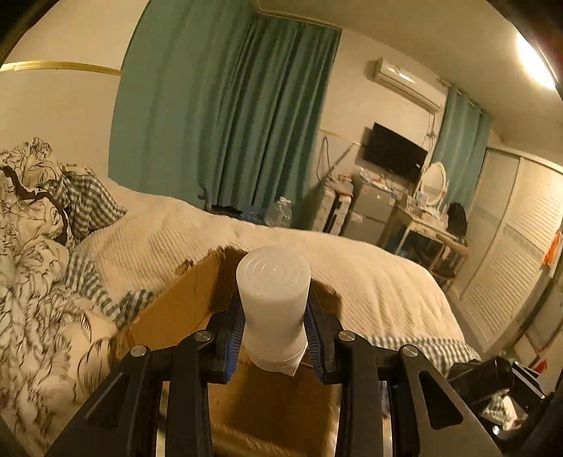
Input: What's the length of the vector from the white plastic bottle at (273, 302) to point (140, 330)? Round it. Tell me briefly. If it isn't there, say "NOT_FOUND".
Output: Between the white plastic bottle at (273, 302) and point (140, 330), the distance is 0.21 m.
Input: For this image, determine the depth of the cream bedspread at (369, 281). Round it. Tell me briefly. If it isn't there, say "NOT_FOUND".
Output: The estimated depth of the cream bedspread at (369, 281) from the camera is 0.52 m.
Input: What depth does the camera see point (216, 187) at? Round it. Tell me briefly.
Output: The camera sees point (216, 187) at a depth of 2.37 m.
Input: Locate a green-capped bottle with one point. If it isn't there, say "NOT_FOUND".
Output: NOT_FOUND
